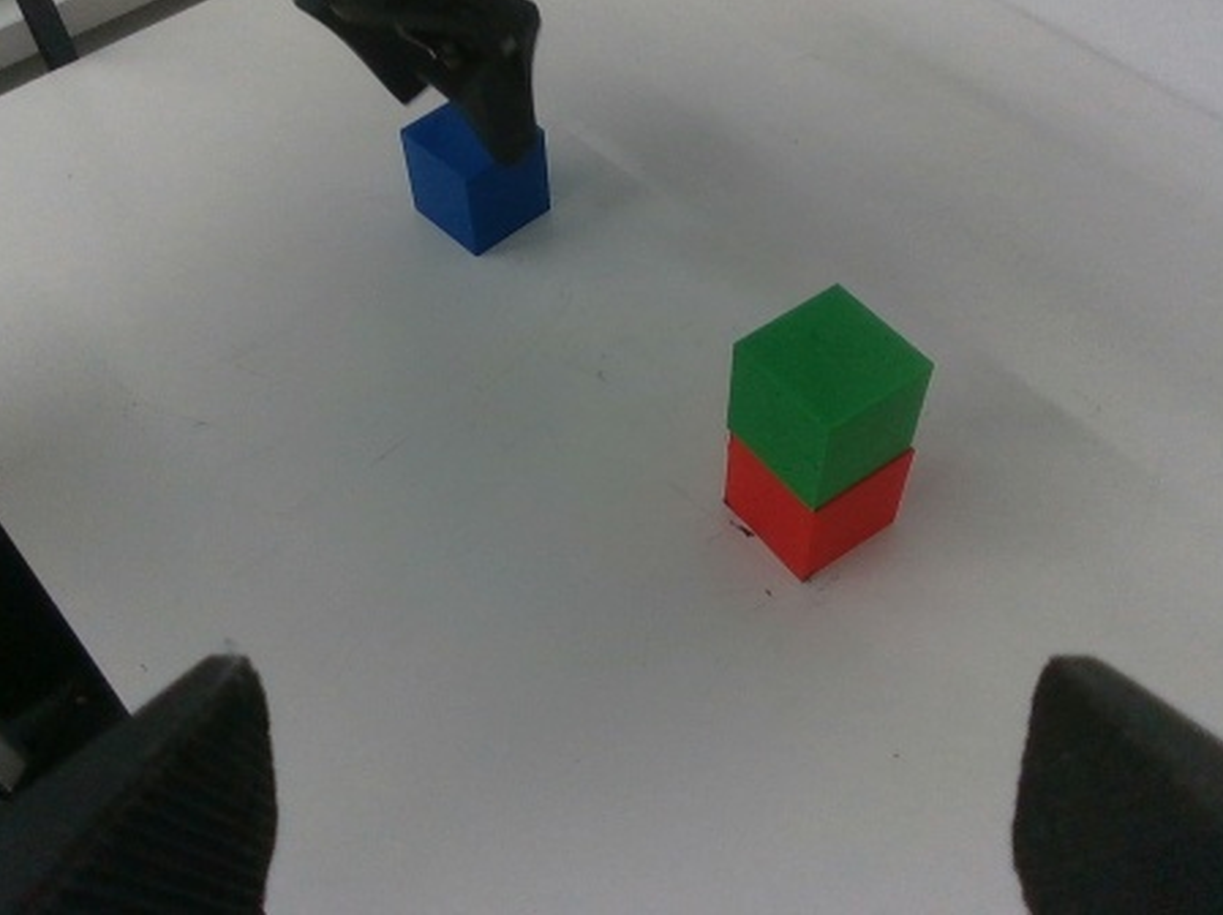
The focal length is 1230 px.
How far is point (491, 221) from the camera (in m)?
0.600
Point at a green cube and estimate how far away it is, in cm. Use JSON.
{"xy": [832, 379], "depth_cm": 42.3}
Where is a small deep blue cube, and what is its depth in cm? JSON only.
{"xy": [480, 197], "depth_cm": 58.4}
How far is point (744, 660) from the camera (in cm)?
47.3
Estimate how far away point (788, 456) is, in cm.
44.7
